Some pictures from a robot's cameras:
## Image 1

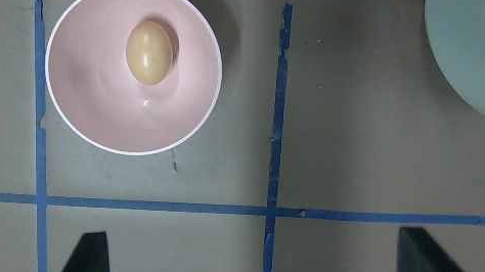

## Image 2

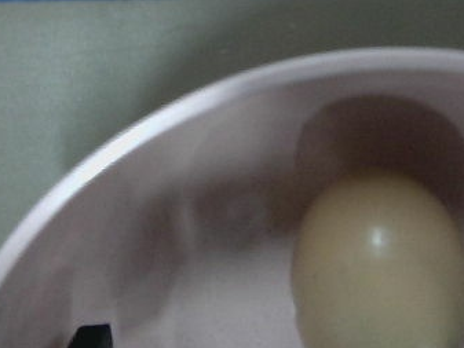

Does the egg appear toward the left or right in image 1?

left

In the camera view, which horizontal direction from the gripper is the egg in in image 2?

right

